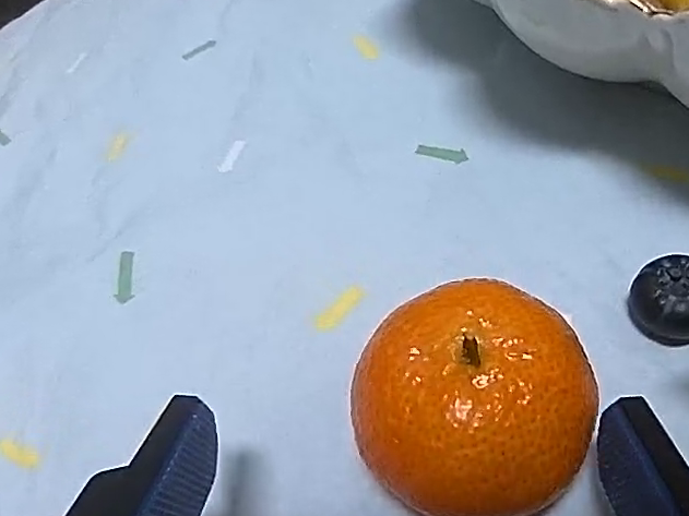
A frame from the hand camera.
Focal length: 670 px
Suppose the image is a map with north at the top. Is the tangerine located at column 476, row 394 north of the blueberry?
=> no
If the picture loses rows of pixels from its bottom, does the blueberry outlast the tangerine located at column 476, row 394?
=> yes
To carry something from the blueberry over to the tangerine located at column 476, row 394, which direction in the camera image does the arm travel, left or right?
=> left
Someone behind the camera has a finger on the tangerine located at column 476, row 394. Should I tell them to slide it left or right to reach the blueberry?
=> right
